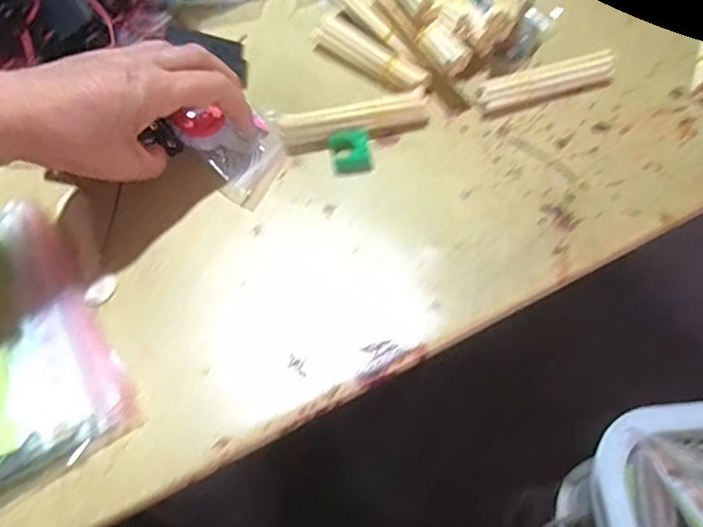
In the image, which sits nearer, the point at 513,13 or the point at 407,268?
the point at 407,268

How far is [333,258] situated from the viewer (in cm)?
35.4

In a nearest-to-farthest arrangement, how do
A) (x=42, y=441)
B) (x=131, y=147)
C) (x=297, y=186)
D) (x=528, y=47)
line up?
1. (x=42, y=441)
2. (x=131, y=147)
3. (x=297, y=186)
4. (x=528, y=47)

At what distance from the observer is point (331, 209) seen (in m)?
0.372

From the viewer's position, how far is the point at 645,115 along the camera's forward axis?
39.4cm

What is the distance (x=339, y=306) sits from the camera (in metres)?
0.337

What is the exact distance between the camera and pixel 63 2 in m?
0.406

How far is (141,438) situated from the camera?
0.305 metres

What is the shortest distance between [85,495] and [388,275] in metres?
0.199

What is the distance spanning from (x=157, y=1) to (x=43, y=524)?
14.88 inches

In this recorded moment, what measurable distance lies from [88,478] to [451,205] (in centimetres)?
25.8

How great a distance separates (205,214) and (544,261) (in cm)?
21.6

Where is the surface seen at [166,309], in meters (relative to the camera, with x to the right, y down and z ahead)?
(-0.110, 0.027, 0.342)

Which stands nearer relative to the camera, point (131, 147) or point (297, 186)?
point (131, 147)

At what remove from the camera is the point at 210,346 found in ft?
1.075

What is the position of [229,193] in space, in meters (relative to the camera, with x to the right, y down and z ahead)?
(-0.081, -0.047, 0.379)

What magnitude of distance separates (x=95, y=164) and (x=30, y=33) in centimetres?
15.6

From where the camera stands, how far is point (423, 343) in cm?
32.1

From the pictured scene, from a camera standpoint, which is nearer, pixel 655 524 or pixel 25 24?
pixel 655 524

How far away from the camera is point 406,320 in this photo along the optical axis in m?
0.329

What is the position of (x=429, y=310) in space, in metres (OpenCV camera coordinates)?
(0.046, 0.027, 0.331)

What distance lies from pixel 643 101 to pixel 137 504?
0.410 meters

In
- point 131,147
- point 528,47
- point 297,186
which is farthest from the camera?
point 528,47
